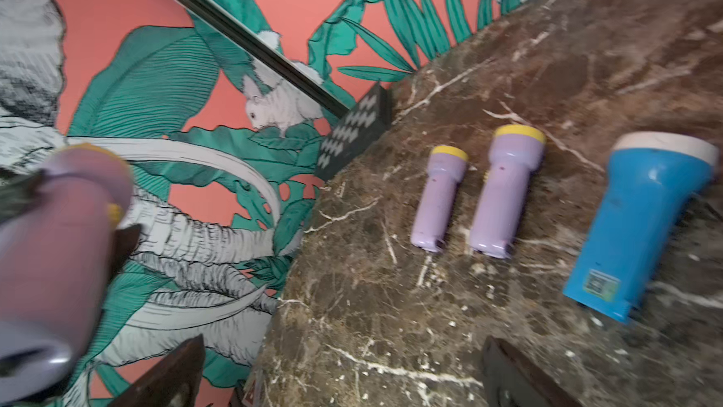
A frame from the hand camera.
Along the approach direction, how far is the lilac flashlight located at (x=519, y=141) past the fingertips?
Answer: 199mm
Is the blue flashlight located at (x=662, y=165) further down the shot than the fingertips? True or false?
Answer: false
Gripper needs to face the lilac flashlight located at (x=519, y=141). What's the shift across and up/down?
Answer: 170mm to the right; 10mm up
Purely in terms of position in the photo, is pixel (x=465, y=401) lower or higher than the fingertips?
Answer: lower
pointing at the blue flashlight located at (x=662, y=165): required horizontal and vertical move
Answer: 203mm to the right; 24mm up
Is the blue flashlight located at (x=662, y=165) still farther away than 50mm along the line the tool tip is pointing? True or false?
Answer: true
